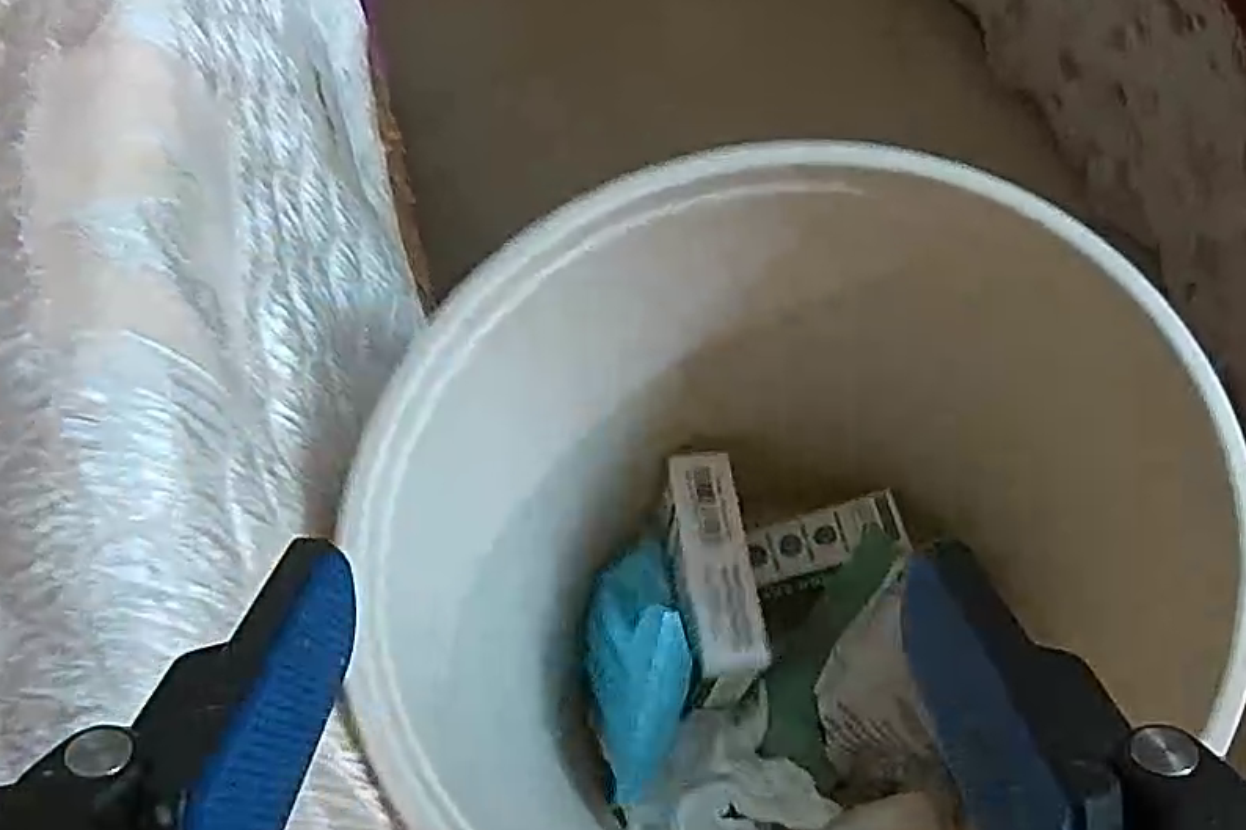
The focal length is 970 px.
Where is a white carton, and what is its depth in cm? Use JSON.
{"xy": [719, 579], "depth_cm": 39.6}
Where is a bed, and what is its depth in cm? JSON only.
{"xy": [25, 201], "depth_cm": 25.2}
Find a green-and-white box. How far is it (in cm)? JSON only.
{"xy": [834, 545], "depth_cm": 44.8}
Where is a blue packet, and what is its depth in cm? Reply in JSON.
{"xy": [637, 664], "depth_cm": 38.8}
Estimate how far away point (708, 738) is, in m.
0.387
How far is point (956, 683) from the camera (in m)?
0.093
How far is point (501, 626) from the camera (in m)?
0.363
